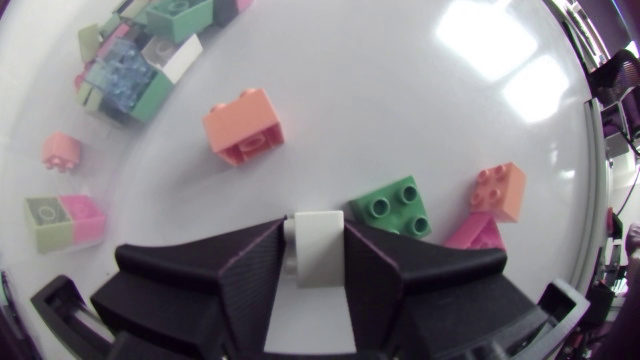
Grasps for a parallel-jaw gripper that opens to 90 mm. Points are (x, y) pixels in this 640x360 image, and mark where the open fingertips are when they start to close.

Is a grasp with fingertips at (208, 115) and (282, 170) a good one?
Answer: Yes

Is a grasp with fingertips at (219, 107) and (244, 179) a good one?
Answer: Yes

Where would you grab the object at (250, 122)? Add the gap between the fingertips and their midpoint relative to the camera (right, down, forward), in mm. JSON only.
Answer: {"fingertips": [[233, 98], [266, 171]], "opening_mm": 47, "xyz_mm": [-33, -16, 115]}

